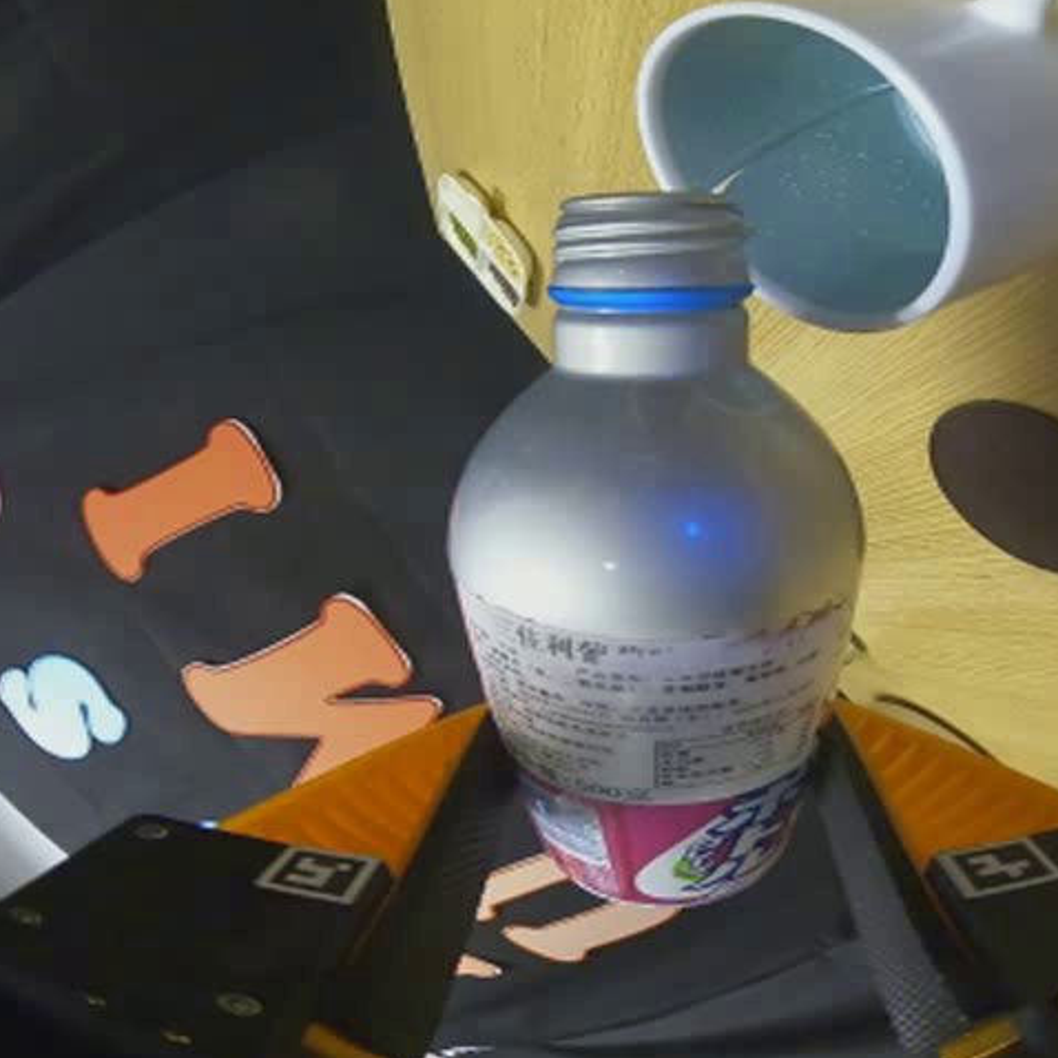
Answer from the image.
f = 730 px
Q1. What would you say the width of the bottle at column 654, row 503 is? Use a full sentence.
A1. The estimated width of the bottle at column 654, row 503 is 59 millimetres.

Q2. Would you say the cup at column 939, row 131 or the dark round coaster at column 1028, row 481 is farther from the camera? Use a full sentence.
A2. Between the cup at column 939, row 131 and the dark round coaster at column 1028, row 481, the greater distance from the camera belongs to the dark round coaster.

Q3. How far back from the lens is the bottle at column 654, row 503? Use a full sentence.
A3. The bottle at column 654, row 503 is at a depth of 89 millimetres.

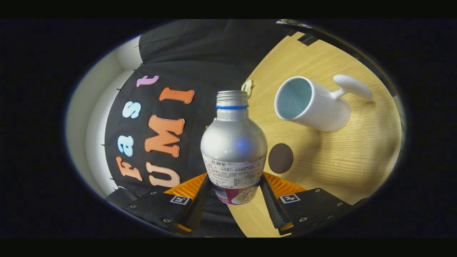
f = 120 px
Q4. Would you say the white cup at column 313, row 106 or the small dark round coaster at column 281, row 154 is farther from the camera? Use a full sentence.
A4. Between the white cup at column 313, row 106 and the small dark round coaster at column 281, row 154, the greater distance from the camera belongs to the small dark round coaster.

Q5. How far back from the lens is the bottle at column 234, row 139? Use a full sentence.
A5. The bottle at column 234, row 139 is at a depth of 89 millimetres.

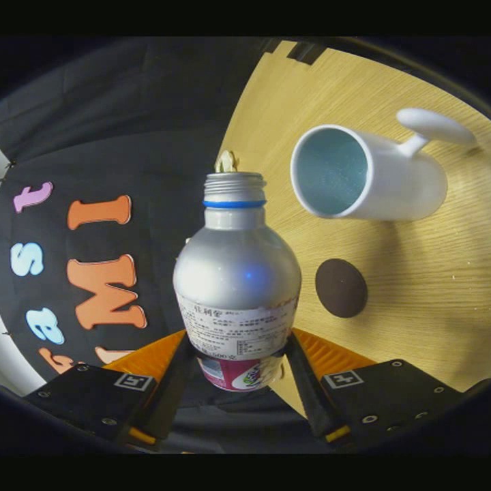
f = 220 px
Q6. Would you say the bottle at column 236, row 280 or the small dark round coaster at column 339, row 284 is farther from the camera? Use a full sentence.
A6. Between the bottle at column 236, row 280 and the small dark round coaster at column 339, row 284, the greater distance from the camera belongs to the small dark round coaster.

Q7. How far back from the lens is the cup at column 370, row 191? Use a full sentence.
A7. The cup at column 370, row 191 is at a depth of 80 millimetres.

